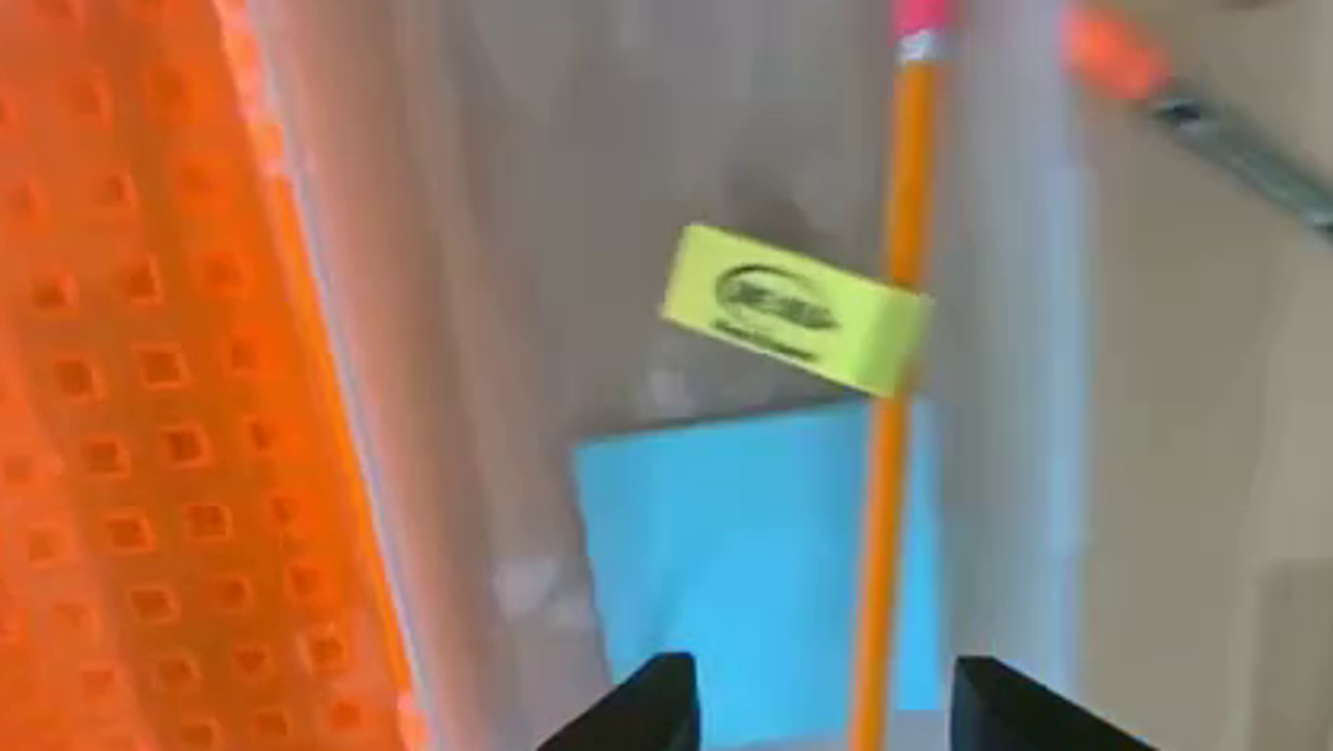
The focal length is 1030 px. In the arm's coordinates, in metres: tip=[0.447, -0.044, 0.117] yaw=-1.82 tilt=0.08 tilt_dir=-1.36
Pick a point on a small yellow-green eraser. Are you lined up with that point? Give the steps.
Small yellow-green eraser: at (796, 307)
Going straight down, the gripper lands at: (761, 452)
Error right in the picture ~ 0.006 m
Error up in the picture ~ 0.032 m
Picture right, in the arm's axes = (cos(yaw), sin(yaw)) = (cos(-1.82), sin(-1.82)) = (-0.247, -0.969)
Picture up, in the arm's axes = (-sin(yaw), cos(yaw)) = (0.969, -0.247)
Move = error right * picture right + error up * picture up = 0.006 * (-0.247, -0.969) + 0.032 * (0.969, -0.247) = (0.030, -0.014) m
Goal = tip + move = (0.447, -0.044) + (0.030, -0.014) = (0.477, -0.058) m
Distance to move = sqrt(0.030**2 + (-0.014)**2) = 0.033 m
Lined up (within 0.02 m)? 0.033 >= 0.02, so no
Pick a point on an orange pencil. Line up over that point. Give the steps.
Orange pencil: at (886, 488)
Going straight down, the gripper lands at: (761, 452)
Error right in the picture ~ 0.026 m
Error up in the picture ~ -0.007 m
Picture right, in the arm's axes = (cos(yaw), sin(yaw)) = (cos(-1.82), sin(-1.82)) = (-0.247, -0.969)
Picture up, in the arm's axes = (-sin(yaw), cos(yaw)) = (0.969, -0.247)
Move = error right * picture right + error up * picture up = 0.026 * (-0.247, -0.969) + (-0.007) * (0.969, -0.247) = (-0.013, -0.023) m
Goal = tip + move = (0.447, -0.044) + (-0.013, -0.023) = (0.434, -0.067) m
Distance to move = sqrt((-0.013)**2 + (-0.023)**2) = 0.026 m
Lined up already (within 0.02 m)? 0.026 >= 0.02, so no
